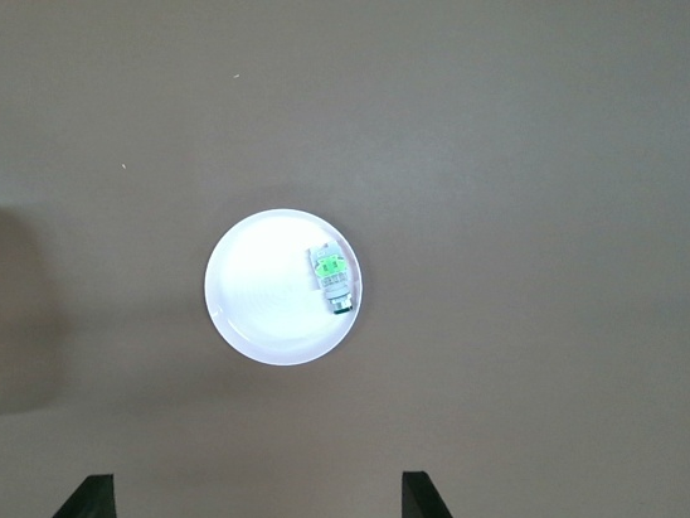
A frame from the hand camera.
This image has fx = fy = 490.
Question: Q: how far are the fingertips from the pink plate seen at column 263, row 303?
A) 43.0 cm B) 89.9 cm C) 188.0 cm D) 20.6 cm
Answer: A

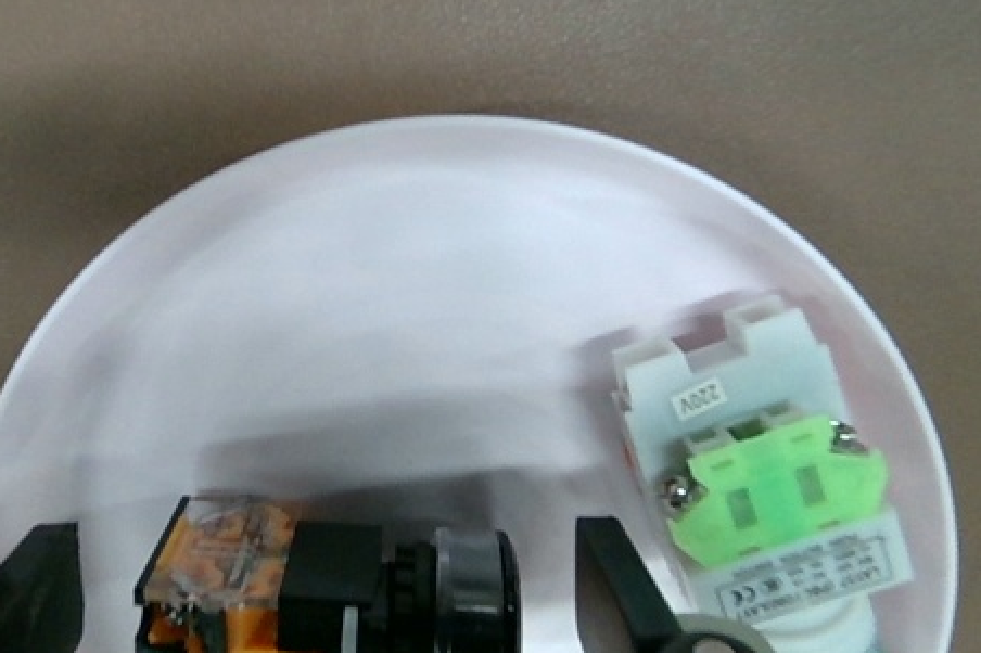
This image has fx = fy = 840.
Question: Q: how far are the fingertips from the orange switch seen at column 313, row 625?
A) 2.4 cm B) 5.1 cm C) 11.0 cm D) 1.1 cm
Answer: A

